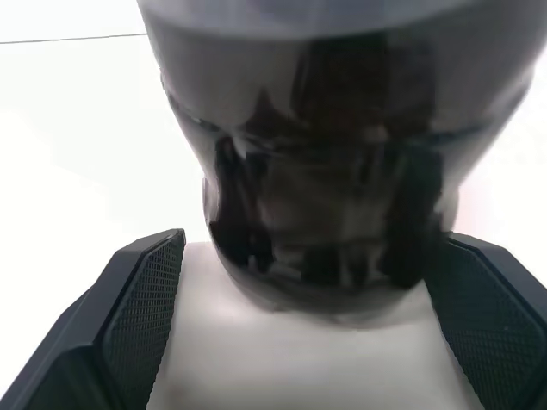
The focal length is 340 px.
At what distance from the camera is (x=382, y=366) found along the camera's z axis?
0.277 feet

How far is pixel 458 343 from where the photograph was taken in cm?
7.6

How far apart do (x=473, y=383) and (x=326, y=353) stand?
0.108 feet

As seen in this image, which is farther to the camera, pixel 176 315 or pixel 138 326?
pixel 176 315

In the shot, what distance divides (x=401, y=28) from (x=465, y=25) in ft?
0.089

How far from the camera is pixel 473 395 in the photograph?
0.081 m

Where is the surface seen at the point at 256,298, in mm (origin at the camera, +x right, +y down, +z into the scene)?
(-5, 26, 96)

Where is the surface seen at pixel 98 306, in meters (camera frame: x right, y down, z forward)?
(-0.032, 0.018, 0.061)

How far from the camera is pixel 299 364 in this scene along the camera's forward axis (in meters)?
0.085

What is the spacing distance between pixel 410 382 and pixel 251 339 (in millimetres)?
41

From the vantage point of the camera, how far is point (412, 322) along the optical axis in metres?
0.090

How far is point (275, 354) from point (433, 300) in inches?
1.73

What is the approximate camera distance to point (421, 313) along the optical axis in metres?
0.091

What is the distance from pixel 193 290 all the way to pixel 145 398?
0.113 ft

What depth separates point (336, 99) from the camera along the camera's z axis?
0.260 ft

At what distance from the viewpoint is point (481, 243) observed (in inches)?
3.00

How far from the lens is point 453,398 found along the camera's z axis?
80 millimetres

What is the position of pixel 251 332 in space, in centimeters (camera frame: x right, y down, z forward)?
(-0.6, 3.4, 9.1)

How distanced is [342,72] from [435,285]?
57mm

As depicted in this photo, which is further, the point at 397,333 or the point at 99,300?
the point at 397,333
